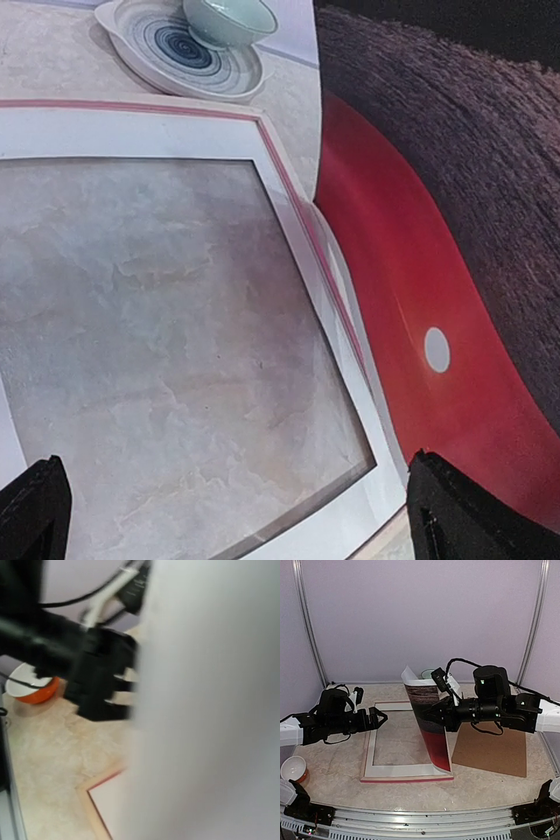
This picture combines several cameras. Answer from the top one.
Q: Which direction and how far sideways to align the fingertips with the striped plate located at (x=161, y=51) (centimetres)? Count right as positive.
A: -7
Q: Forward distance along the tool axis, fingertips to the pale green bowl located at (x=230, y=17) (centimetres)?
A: 39
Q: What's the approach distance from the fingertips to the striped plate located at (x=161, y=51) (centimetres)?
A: 39
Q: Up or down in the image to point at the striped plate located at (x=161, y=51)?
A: up
